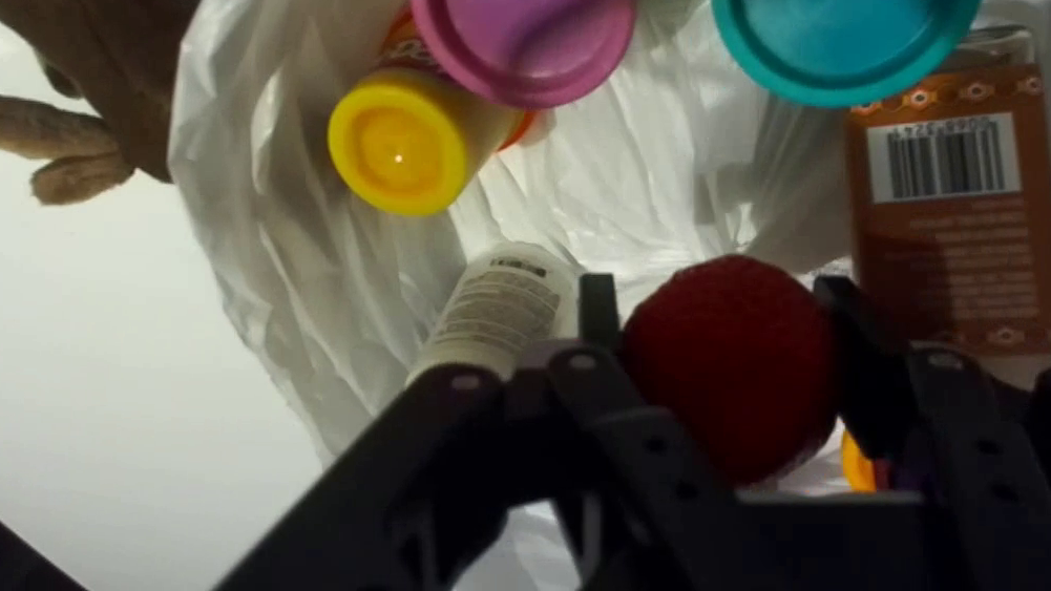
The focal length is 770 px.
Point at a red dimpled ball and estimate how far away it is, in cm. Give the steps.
Pixel: (730, 345)
Endpoints: (664, 283), (824, 441)
Apparent size = √((824 - 664)² + (441 - 283)²) = 225 px
True size ≈ 4.2 cm
Depth = focal length × true size / apparent size = 770 × 4.2 / 225 = 14.4 cm
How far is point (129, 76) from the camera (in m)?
0.212
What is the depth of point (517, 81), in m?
0.182
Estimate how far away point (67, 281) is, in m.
0.346
